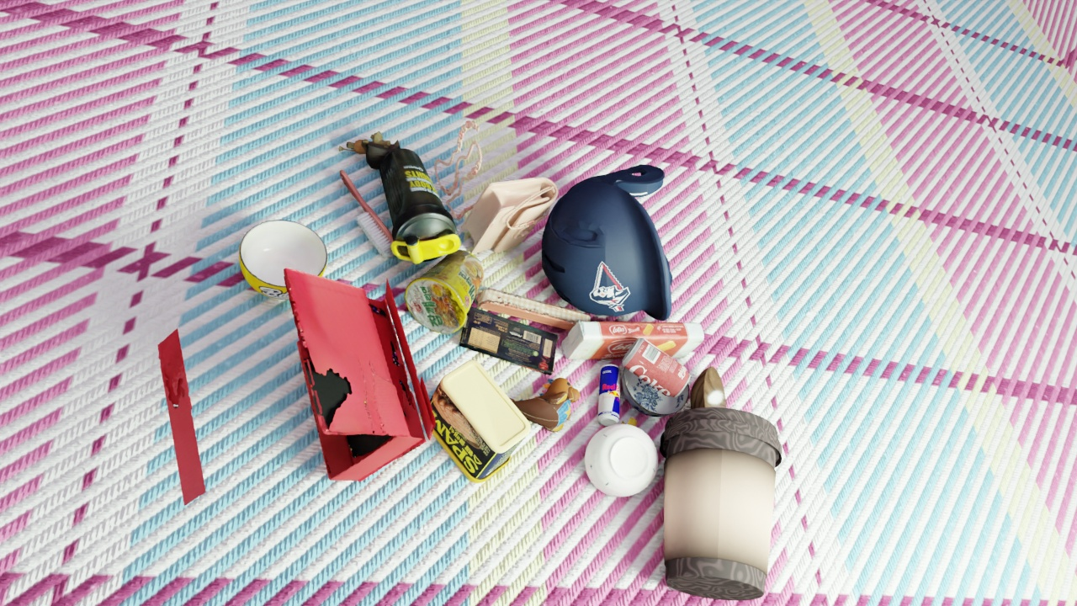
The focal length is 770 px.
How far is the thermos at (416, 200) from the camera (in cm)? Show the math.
Opposite edges: (395, 144), (427, 240)
Real span across the view ~ 15.7 cm
Span in the image = sqrt((427 - 395)**2 + (240 - 144)**2) = 101 px
Distance = focal length * real span / span in the image = 770 * 15.7 / 101 = 119.7 cm
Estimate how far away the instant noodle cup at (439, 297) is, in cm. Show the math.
Opposite edges: (464, 250), (430, 330)
Real span across the view ~ 13.1 cm
Span in the image = sqrt((464 - 430)**2 + (330 - 250)**2) = 87 px
Distance = focal length * real span / span in the image = 770 * 13.1 / 87 = 115.9 cm
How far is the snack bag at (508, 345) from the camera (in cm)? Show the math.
Opposite edges: (461, 329), (554, 360)
Real span across the view ~ 15.0 cm
Span in the image = sqrt((554 - 461)**2 + (360 - 329)**2) = 98 px
Distance = focal length * real span / span in the image = 770 * 15.0 / 98 = 117.9 cm
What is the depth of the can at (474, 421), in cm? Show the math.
Opposite edges: (441, 380), (507, 461)
Real span across the view ~ 14.2 cm
Span in the image = sqrt((507 - 441)**2 + (461 - 380)**2) = 104 px
Distance = focal length * real span / span in the image = 770 * 14.2 / 104 = 105.1 cm
